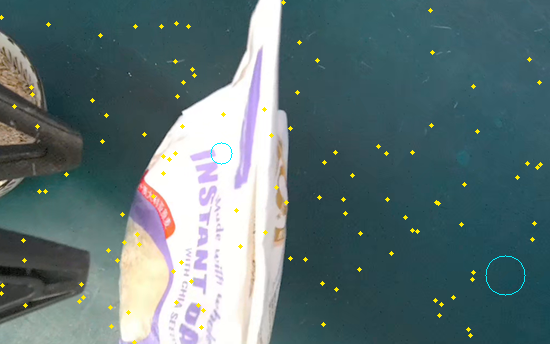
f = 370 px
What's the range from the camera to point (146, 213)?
~0.147 m
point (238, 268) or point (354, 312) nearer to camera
point (238, 268)
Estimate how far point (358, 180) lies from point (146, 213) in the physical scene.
~0.211 m
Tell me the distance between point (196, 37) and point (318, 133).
~0.126 m
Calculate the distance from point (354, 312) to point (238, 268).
~0.224 m
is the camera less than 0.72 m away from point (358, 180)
yes
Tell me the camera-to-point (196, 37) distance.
~0.313 m
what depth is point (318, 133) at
~0.320 m
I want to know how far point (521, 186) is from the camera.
~0.358 m
